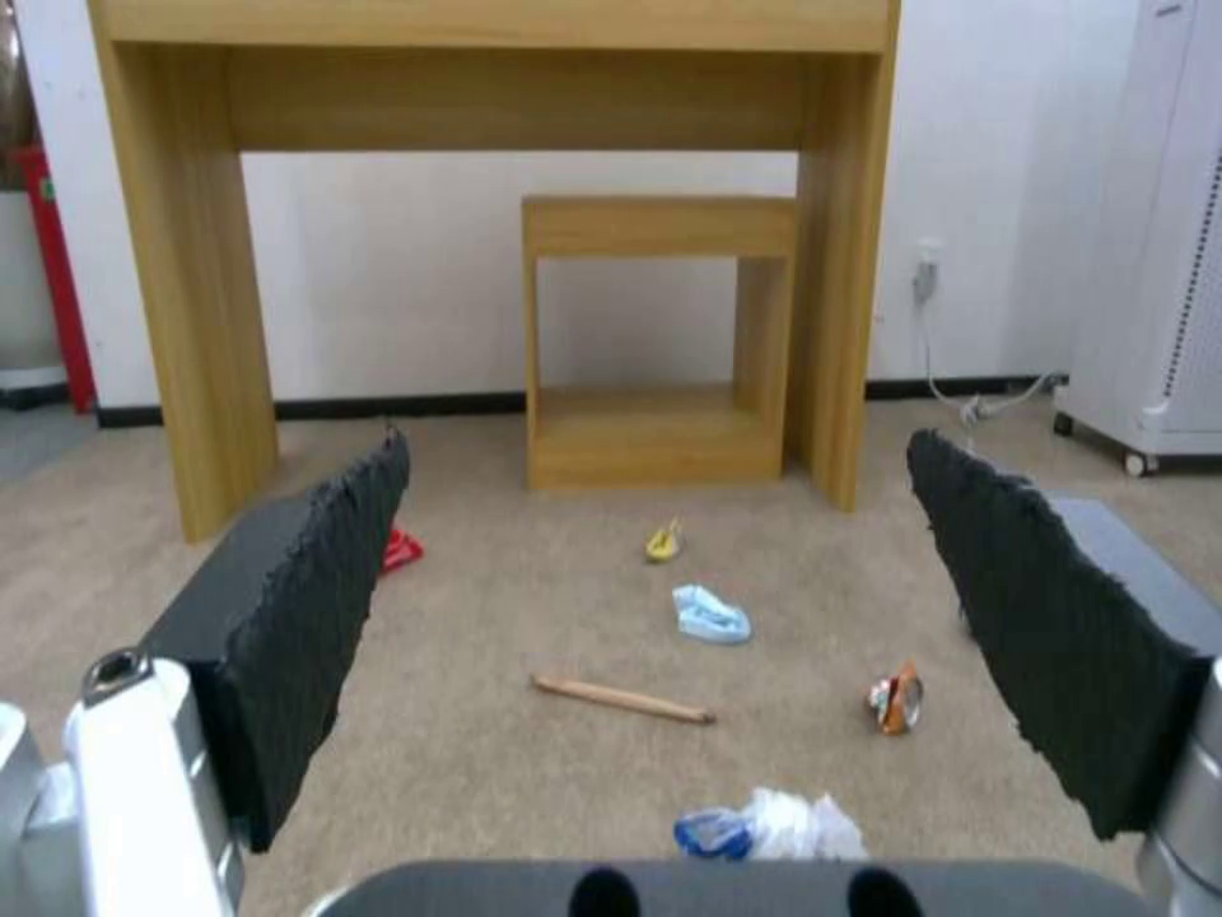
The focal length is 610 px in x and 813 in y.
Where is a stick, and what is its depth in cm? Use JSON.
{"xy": [574, 689], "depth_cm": 84.5}
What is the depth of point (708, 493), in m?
1.378
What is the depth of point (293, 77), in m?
1.325
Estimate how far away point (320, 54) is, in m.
1.317
